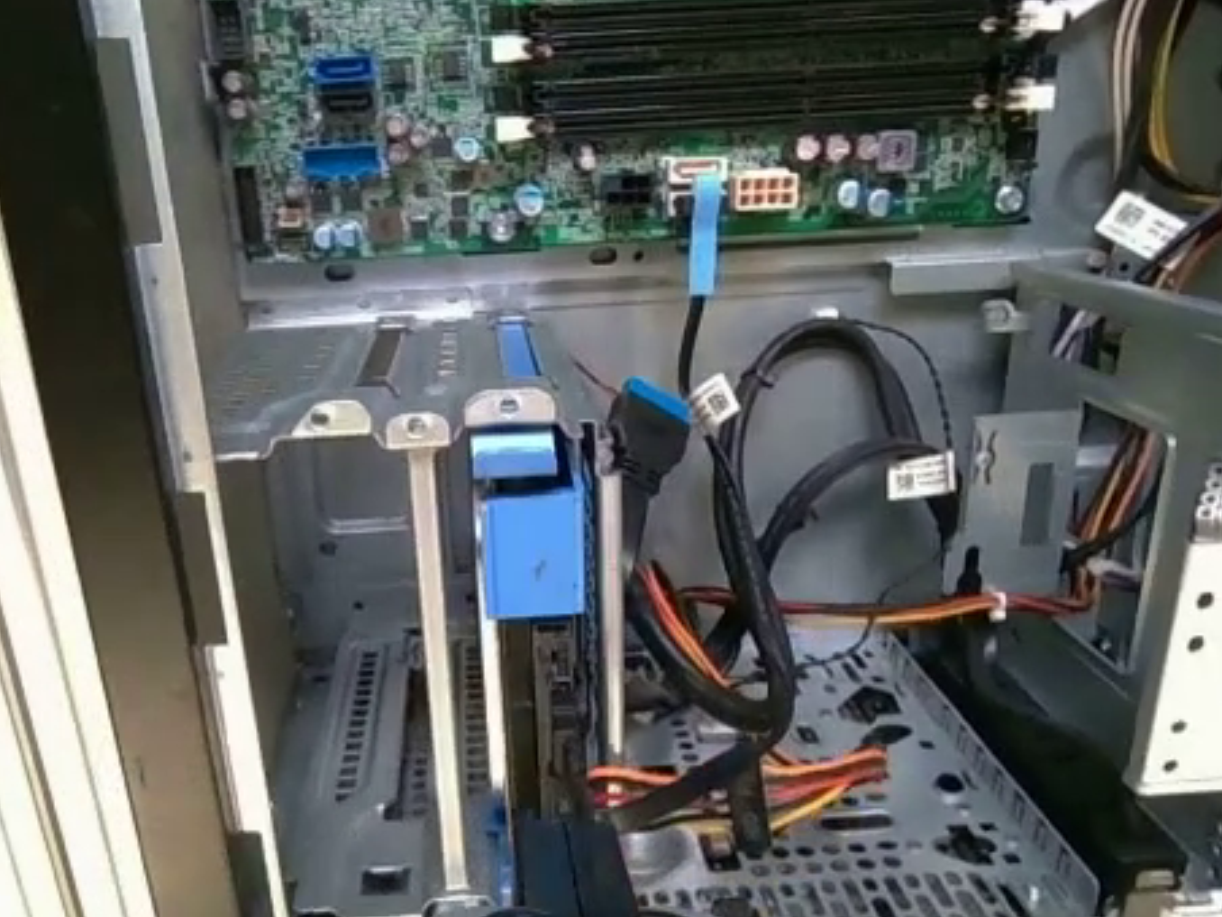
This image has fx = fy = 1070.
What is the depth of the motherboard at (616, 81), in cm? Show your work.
Actual span ≈ 24.3 cm
Edge pixels: (212, 81), (1050, 81)
Span in pixels = 1050 - 212 = 838 px
Distance from the camera = focal length × actual span / span in pixels = 1070 × 24.3 / 838 = 31.0 cm
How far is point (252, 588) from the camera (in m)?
0.325
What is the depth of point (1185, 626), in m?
0.226
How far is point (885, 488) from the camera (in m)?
0.383
